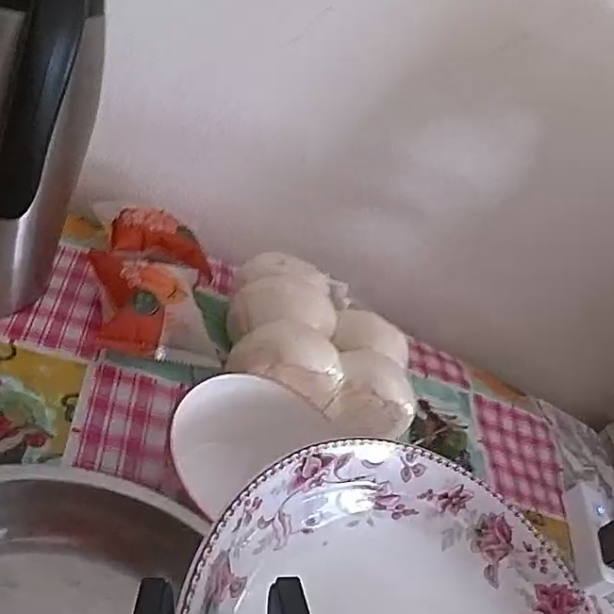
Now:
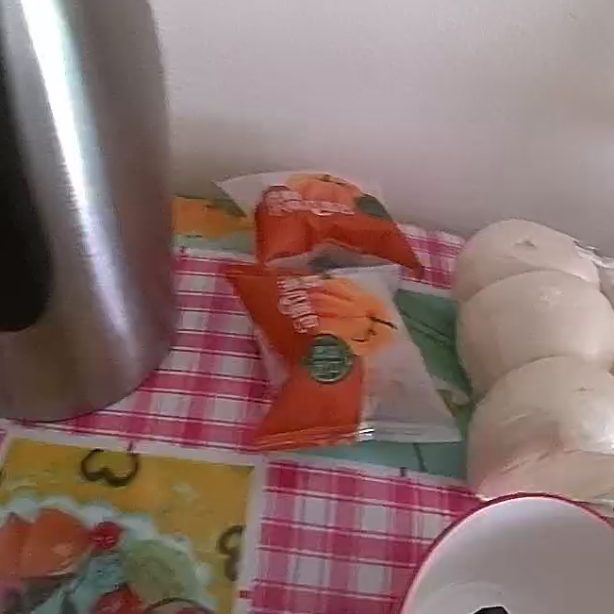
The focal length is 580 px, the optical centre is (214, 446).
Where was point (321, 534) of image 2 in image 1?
[126, 407]
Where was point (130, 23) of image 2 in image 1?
[92, 89]
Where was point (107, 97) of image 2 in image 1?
[69, 124]
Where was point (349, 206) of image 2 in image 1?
[172, 229]
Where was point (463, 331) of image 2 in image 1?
[231, 311]
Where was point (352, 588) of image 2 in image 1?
[143, 440]
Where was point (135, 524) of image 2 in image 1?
[10, 382]
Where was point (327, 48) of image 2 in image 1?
[184, 129]
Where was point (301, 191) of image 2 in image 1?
[144, 215]
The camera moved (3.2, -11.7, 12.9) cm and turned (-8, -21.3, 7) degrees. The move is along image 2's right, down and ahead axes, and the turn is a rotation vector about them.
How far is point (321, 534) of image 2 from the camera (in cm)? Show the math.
In image 1: (126, 407)
Lens distortion: small
Without the rotation = (126, 407) rotated by (8, 21.3, -7) degrees = (335, 321)
Parallax in y = 321 − 534 = -213 px
Pixels from centre = 321 − 446 = -125 px
Depth = (focal length × move down − pixels from centre × move ahead) / parallax = (580 × (-11.7) − (-125) × 12.9) / (-213) = (-6786 − (-1612.5)) / (-213) = -5173.5 / (-213) = 24.3 cm
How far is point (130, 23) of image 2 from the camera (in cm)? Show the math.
In image 1: (92, 89)
Lens distortion: too large to triangulate
Depth by eye ≈ 14.5 cm
